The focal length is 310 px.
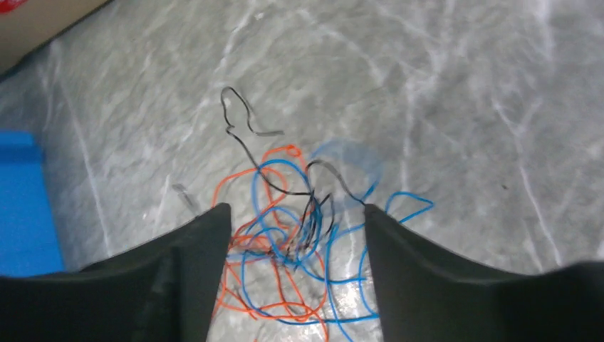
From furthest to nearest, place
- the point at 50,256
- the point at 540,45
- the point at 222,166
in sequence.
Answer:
the point at 50,256 → the point at 222,166 → the point at 540,45

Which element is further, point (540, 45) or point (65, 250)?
point (65, 250)

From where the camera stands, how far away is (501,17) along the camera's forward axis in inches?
7.85

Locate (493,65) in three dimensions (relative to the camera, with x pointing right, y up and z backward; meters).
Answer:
(0.123, 0.069, -0.203)

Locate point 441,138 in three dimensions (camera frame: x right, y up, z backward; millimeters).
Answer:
(93, 21, -214)

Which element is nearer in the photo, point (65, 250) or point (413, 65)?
point (413, 65)

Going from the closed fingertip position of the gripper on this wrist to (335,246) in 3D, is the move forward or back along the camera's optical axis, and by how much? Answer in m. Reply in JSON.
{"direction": "forward", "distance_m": 0.089}

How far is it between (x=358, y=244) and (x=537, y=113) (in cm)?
14.9

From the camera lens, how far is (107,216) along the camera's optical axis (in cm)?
29.0

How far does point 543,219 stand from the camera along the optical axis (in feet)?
0.663

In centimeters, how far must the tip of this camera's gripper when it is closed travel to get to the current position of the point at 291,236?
10.3

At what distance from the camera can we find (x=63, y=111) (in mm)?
294

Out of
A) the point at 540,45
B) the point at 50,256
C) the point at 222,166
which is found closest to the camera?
the point at 540,45

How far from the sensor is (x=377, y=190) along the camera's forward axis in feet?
0.744

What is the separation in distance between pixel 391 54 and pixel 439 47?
0.104 feet

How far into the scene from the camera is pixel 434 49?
0.211m

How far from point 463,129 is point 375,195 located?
75 millimetres

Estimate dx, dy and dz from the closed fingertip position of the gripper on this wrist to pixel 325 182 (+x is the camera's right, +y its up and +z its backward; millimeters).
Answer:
(19, 9, -87)

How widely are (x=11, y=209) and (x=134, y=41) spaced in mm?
184

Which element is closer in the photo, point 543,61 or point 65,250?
point 543,61

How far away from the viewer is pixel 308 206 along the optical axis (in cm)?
24.0

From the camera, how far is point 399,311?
0.076 meters

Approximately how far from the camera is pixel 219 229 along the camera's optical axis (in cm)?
11.8

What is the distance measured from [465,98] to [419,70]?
3.6cm

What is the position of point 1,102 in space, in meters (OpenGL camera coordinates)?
(-0.311, 0.068, -0.311)

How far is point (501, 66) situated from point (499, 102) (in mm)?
23

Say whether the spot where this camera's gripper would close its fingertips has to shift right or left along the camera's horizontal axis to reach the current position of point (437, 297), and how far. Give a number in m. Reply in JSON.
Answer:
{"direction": "right", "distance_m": 0.029}
